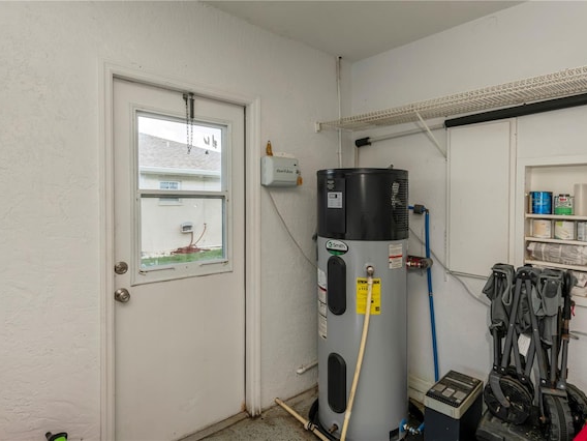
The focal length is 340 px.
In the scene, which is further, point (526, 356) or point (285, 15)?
point (285, 15)

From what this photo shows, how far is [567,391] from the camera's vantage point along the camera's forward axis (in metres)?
1.52

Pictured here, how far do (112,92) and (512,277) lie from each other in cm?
218

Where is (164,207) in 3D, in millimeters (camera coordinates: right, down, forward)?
(-738, -74, 1987)

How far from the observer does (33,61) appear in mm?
1528

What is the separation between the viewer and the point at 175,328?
2036 mm

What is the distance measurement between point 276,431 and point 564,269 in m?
1.93

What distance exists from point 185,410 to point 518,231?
2.25 metres

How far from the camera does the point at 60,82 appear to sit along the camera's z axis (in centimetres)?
159

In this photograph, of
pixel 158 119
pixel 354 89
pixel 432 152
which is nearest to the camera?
pixel 158 119

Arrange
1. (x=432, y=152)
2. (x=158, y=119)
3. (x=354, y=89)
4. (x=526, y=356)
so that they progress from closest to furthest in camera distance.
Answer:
1. (x=526, y=356)
2. (x=158, y=119)
3. (x=432, y=152)
4. (x=354, y=89)

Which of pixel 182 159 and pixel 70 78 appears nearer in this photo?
pixel 70 78

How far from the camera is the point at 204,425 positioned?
2.17 m

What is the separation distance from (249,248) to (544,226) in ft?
5.76

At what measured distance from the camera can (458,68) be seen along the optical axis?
2.23 metres

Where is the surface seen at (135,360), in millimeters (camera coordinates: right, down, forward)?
(-864, 770, 1904)

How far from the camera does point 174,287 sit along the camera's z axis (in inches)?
79.8

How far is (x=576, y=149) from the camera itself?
69.3 inches

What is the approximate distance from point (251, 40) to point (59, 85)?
3.85 ft

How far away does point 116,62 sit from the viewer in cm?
174

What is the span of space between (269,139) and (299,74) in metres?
0.58

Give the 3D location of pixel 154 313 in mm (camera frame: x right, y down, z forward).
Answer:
(-788, 526, 1965)

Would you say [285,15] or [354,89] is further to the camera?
[354,89]
